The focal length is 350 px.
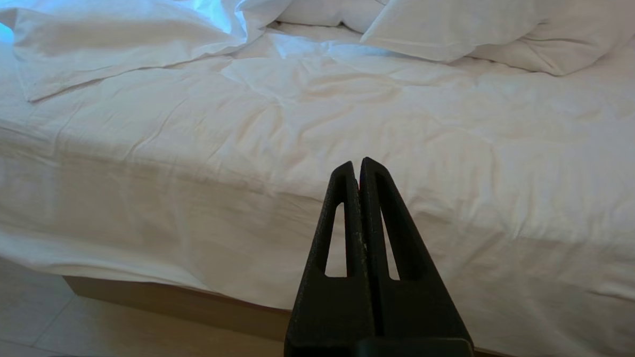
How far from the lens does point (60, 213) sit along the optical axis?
0.54 metres

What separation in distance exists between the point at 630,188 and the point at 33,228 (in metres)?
0.87

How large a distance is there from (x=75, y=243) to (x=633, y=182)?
819 millimetres

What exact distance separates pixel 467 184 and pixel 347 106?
0.20 m

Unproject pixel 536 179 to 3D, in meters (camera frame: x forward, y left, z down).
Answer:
(0.429, -0.276, 0.001)

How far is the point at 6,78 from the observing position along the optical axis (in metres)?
0.52

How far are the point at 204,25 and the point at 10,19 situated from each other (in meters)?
0.29

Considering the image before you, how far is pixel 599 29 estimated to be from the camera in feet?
2.20

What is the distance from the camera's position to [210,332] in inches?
32.00

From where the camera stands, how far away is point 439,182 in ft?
1.38

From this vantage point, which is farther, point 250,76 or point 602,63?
point 602,63

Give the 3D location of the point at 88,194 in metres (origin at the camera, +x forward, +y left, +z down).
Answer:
(0.505, 0.330, 0.023)

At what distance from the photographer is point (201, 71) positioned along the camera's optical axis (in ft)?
1.87

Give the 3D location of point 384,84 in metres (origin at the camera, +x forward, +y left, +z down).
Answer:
(0.593, -0.115, -0.161)

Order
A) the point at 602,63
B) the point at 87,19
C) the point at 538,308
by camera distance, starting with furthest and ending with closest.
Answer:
1. the point at 602,63
2. the point at 87,19
3. the point at 538,308

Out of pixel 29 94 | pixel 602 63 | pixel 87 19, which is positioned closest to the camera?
pixel 29 94

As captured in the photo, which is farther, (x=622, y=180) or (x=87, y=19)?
(x=87, y=19)

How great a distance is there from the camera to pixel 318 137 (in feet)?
1.50

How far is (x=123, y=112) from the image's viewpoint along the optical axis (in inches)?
18.84

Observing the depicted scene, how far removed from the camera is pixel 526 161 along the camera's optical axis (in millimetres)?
452

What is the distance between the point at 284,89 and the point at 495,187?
1.087 ft

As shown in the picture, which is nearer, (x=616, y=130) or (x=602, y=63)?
(x=616, y=130)

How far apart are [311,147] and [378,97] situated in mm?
171
